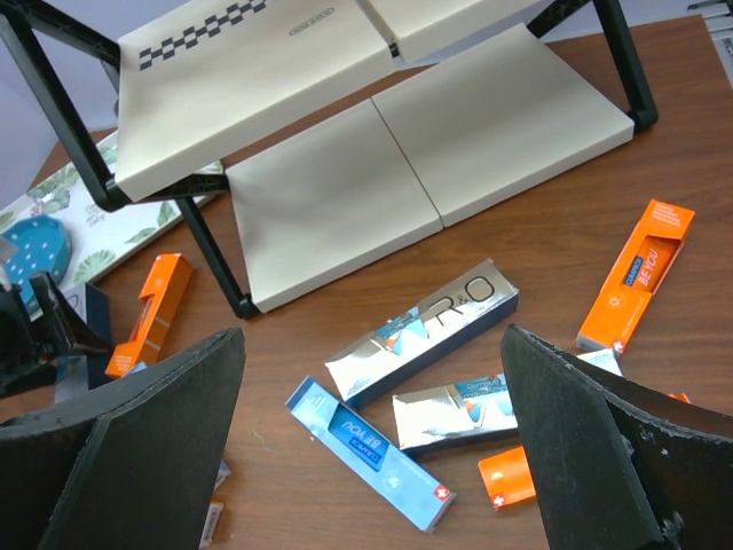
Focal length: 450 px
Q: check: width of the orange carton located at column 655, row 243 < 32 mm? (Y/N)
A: N
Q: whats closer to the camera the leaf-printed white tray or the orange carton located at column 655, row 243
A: the orange carton
